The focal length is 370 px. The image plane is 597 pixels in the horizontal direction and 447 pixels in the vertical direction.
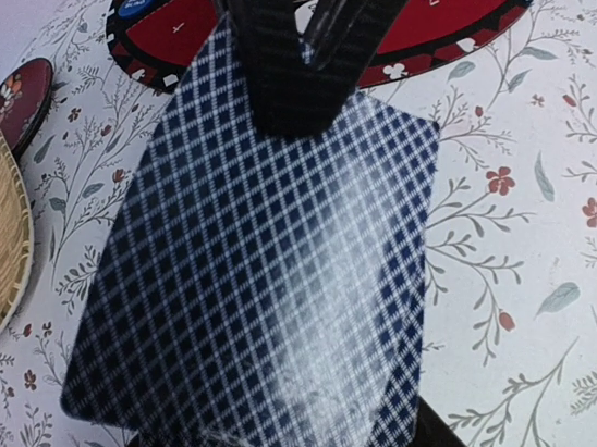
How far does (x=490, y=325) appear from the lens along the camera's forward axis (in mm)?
165

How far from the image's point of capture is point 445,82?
21.6cm

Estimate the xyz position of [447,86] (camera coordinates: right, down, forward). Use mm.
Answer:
(96, -88, 215)

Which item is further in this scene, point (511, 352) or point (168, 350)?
point (511, 352)

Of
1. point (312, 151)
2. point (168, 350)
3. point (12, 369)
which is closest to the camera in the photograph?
point (168, 350)

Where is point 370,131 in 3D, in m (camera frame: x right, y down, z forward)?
(0.016, -0.021, 0.080)

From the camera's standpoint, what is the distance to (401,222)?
0.077 meters

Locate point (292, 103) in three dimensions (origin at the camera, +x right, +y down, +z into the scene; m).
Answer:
(-0.001, -0.024, 0.071)

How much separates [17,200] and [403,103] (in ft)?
0.960

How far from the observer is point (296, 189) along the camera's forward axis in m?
0.071

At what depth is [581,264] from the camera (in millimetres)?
161

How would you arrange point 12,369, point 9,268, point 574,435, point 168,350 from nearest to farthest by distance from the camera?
point 168,350, point 574,435, point 12,369, point 9,268

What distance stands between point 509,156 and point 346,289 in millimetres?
173

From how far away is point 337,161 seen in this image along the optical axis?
0.250 feet

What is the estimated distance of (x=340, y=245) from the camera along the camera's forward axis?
0.237 feet

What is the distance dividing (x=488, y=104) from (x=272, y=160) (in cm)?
19.2

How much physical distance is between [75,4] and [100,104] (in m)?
0.263

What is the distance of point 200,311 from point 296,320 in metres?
0.018

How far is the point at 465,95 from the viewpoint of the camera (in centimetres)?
21.0

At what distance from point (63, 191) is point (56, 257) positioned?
0.056 metres

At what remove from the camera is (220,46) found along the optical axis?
0.222 ft

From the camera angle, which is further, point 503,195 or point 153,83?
point 153,83

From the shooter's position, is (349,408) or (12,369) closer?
(349,408)
